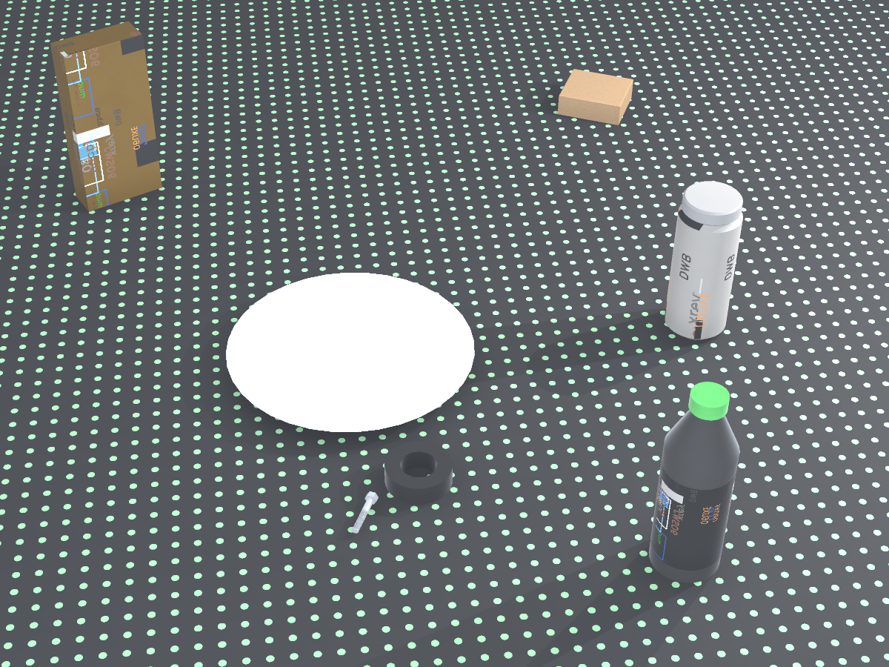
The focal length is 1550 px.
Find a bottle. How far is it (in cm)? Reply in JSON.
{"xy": [695, 488], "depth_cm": 120.7}
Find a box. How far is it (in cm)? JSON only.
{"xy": [595, 96], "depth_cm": 182.2}
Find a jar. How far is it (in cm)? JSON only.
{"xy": [704, 259], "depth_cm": 145.0}
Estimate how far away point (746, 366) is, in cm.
148.8
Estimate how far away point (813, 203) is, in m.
1.703
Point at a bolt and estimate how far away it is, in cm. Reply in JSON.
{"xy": [361, 517], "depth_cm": 131.8}
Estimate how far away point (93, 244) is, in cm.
163.0
